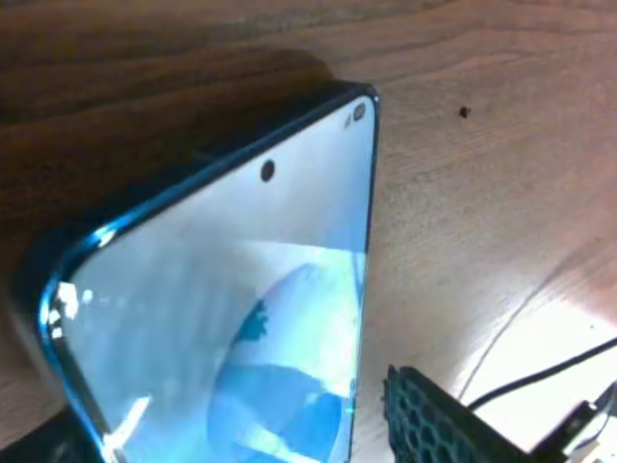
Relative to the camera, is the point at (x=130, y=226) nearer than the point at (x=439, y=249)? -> Yep
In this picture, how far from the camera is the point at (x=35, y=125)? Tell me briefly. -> Around 6.2 centimeters.
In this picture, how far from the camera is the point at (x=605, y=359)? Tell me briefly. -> I'd estimate 53.0 centimeters.
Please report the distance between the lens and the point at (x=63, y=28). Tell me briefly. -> I'd estimate 5.9 centimeters.
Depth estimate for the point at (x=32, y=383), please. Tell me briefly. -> It's 8.1 centimeters away.
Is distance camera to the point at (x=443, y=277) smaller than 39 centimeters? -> Yep
